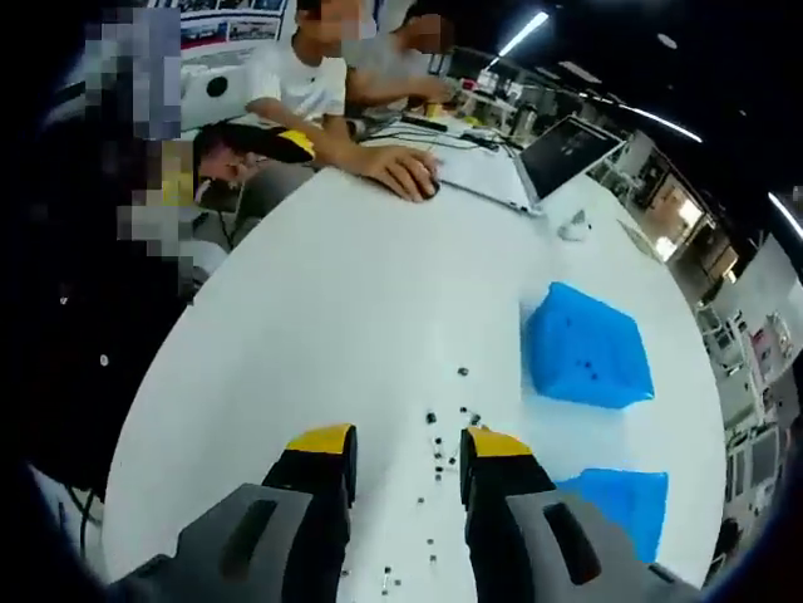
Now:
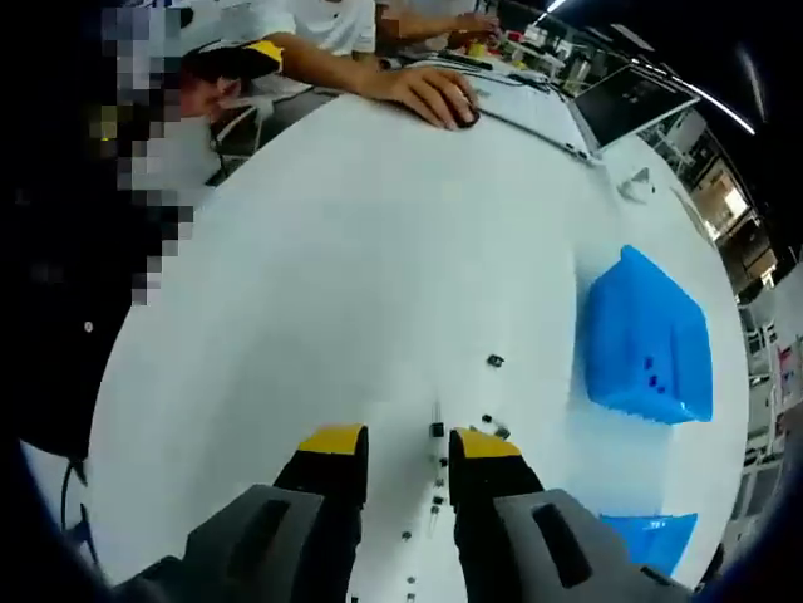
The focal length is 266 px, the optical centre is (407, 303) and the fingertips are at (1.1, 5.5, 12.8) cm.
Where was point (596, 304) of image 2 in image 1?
[535, 326]
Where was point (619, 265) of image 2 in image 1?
[549, 297]
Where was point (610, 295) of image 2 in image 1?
[545, 319]
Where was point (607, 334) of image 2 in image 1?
[545, 348]
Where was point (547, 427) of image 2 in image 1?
[509, 414]
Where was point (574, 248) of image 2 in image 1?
[516, 286]
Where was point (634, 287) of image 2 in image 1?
[563, 312]
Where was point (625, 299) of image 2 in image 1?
[557, 322]
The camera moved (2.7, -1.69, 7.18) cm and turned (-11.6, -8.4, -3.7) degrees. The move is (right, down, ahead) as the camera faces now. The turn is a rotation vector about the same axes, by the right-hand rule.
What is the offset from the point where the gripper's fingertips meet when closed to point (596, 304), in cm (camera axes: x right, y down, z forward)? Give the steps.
Match in image 1: (535, 326)
Lens distortion: too large to triangulate
Depth ≈ 17.5 cm
Right of the camera ≈ 15.3 cm
Down from the camera ≈ 0.1 cm
Offset = (right, down, depth) − fingertips = (15.3, 0.1, 17.5) − (1.1, 5.5, 12.8) = (14.2, -5.4, 4.7) cm
Between the fingers? no
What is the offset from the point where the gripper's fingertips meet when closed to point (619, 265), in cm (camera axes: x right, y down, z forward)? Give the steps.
Match in image 1: (549, 297)
Lens distortion: too large to triangulate
Depth ≈ 15.8 cm
Right of the camera ≈ 16.6 cm
Down from the camera ≈ -2.9 cm
Offset = (right, down, depth) − fingertips = (16.6, -2.9, 15.8) − (1.1, 5.5, 12.8) = (15.5, -8.4, 3.0) cm
Between the fingers? no
